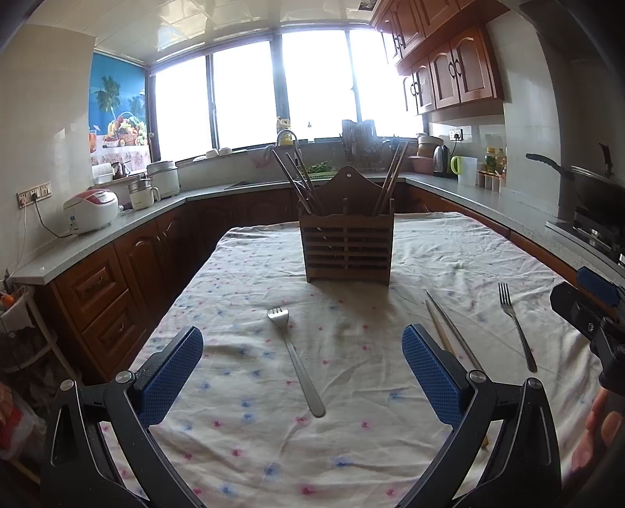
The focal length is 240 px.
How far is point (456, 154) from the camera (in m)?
1.445
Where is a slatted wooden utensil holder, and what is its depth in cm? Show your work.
Pixel: (348, 244)
Edges: (343, 280), (348, 166)
Apparent size = √((348 − 343)² + (280 − 166)²) = 114 px
Actual size ≈ 19.1 cm
Depth = focal length × actual size / apparent size = 240 × 19.1 / 114 = 40.2 cm
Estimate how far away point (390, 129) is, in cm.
184.5
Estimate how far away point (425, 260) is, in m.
0.435
